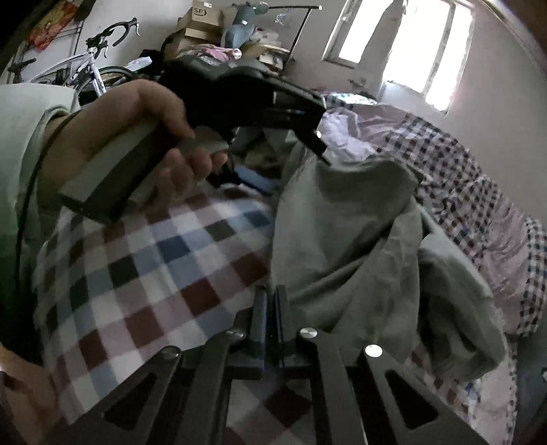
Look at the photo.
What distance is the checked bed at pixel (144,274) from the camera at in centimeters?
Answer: about 14.3 centimeters
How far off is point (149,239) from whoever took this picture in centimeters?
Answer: about 16.6 centimeters
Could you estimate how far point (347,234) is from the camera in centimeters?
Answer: about 20.1 centimeters
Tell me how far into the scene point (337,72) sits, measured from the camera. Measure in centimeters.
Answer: about 107.3 centimeters
